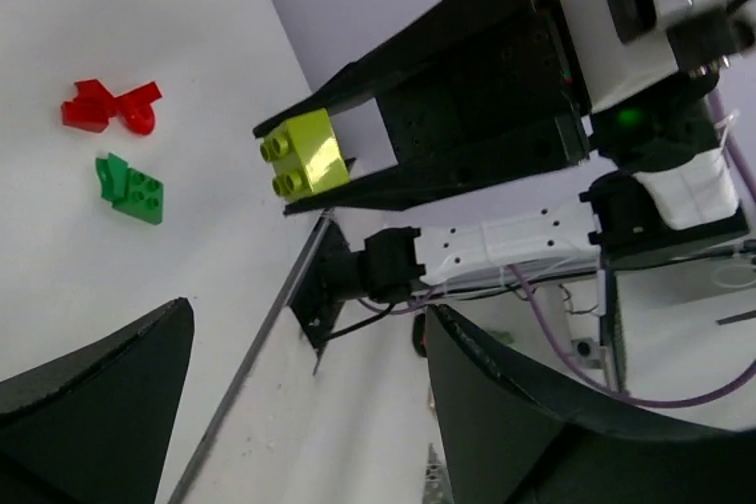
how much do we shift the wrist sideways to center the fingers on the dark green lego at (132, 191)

15.1 cm left

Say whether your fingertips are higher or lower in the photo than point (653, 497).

higher

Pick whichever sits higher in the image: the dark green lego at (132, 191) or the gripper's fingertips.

the dark green lego at (132, 191)

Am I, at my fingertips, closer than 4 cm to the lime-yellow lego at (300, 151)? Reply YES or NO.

NO

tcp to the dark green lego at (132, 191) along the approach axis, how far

approx. 21.4 cm

